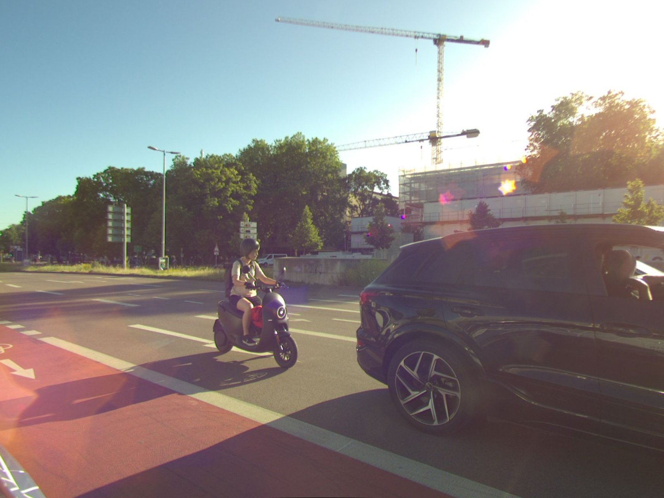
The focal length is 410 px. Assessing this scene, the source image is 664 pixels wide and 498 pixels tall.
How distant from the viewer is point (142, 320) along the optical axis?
31.0 feet

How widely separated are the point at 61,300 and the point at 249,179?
55.4 metres

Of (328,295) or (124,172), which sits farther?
(124,172)

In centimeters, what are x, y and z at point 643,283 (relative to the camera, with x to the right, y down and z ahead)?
(247, 26, 335)

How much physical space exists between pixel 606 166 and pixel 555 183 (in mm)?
8728

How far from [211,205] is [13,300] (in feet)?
151

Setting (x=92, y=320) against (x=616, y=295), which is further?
(x=92, y=320)

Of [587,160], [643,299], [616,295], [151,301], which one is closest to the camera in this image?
[616,295]

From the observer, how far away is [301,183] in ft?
262

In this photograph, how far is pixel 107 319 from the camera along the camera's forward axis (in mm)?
9555

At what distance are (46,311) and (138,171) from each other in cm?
7244

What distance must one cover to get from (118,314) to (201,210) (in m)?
60.4

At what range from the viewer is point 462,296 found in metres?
3.16

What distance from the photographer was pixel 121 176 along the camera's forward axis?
7492 centimetres

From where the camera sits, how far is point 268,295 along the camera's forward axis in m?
5.39

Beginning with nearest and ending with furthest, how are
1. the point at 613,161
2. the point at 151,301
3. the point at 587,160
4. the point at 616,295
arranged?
1. the point at 616,295
2. the point at 151,301
3. the point at 613,161
4. the point at 587,160

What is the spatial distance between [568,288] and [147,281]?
24.3 m

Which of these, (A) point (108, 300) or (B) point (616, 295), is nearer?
(B) point (616, 295)

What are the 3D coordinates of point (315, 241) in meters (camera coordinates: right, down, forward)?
(-1.66, -0.71, 40.81)

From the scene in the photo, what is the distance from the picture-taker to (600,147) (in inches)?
1910

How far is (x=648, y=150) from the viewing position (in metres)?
49.0

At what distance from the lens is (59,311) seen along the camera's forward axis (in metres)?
11.2

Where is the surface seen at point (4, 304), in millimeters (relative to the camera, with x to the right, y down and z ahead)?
(-10300, 1700, 12833)
